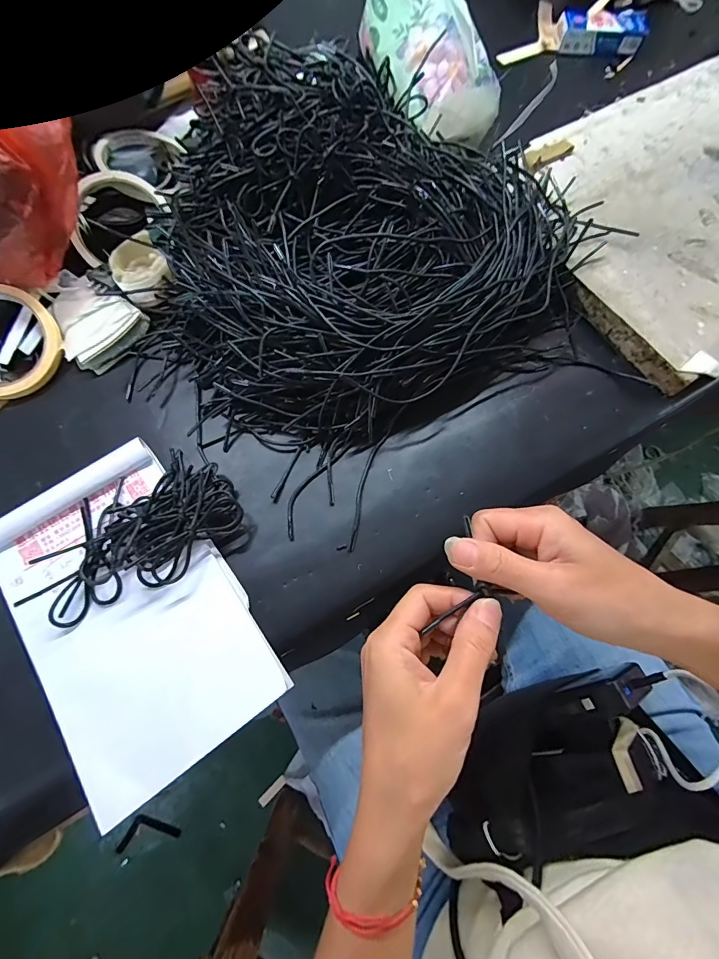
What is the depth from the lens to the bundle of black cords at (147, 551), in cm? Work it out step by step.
Opposite edges: (14, 605), (238, 492)
Physical span across the line of sight ≈ 17.9 cm
Span in the image = sqrt((238 - 14)^2 + (605 - 492)^2) = 251 px
Focal length ≈ 400 px
Depth = focal length * physical span / span in the image = 400 * 17.9 / 251 = 28.5 cm
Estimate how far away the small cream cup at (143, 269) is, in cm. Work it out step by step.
Opposite edges: (121, 243), (160, 301)
Physical span across the line of sight ≈ 6.1 cm
Span in the image = sqrt((160 - 121)^2 + (301 - 243)^2) = 70 px
Depth = focal length * physical span / span in the image = 400 * 6.1 / 70 = 34.9 cm
